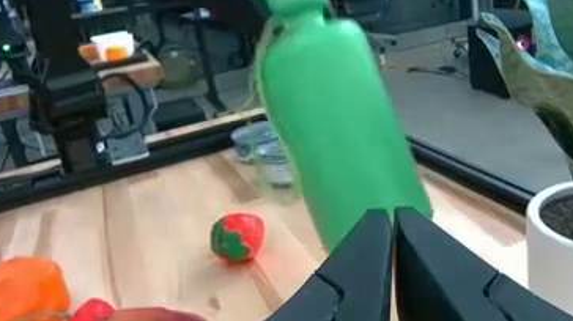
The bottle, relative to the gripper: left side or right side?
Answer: Left.
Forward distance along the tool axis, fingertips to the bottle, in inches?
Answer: 7.2 inches.
